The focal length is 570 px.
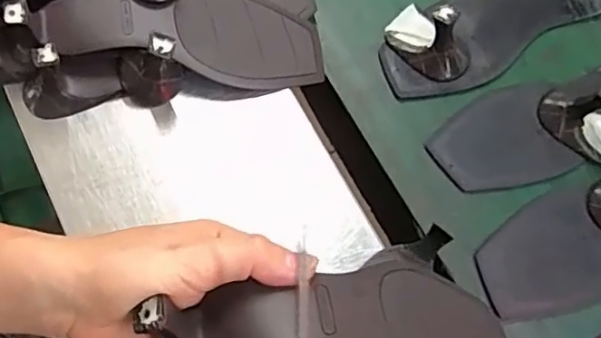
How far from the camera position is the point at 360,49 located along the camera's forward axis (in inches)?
19.34

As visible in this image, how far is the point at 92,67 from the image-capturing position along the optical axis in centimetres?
42.7

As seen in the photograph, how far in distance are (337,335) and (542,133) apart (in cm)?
29.6

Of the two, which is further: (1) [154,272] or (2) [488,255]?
(2) [488,255]

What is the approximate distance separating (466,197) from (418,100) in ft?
0.287

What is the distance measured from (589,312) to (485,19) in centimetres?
25.0

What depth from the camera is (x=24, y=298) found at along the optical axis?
0.250 m

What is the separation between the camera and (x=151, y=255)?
0.244 metres

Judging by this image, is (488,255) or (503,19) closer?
(488,255)

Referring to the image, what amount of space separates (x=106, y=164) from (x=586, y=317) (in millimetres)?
362

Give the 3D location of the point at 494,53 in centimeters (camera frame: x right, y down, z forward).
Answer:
(15.8, -9.3, 49.6)

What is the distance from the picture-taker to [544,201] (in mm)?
449

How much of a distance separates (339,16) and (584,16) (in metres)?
0.208

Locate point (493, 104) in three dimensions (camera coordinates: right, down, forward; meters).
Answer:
(0.153, -0.050, 0.480)

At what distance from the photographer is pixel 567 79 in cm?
49.5

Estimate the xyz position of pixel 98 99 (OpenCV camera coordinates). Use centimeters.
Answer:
(-15.4, -5.2, 42.7)

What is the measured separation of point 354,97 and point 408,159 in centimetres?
6.5

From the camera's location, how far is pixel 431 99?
0.476m

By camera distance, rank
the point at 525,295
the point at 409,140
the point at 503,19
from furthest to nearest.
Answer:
the point at 503,19, the point at 409,140, the point at 525,295

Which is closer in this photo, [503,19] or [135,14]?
[135,14]

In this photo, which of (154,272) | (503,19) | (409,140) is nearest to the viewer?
(154,272)

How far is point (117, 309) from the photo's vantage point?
0.244 meters

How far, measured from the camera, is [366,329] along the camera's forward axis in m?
0.263
